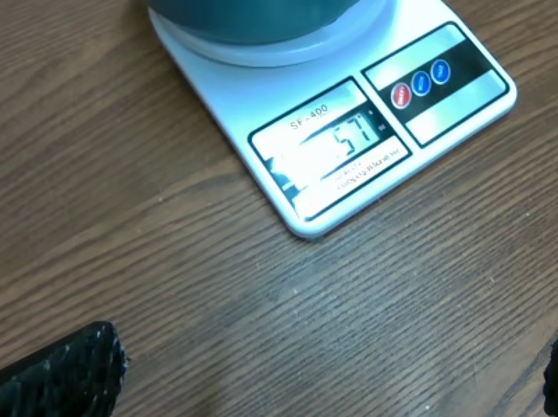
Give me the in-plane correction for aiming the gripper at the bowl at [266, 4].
0.032 metres to the left, 0.059 metres up
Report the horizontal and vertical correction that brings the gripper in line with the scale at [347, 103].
0.002 metres to the right, 0.007 metres up
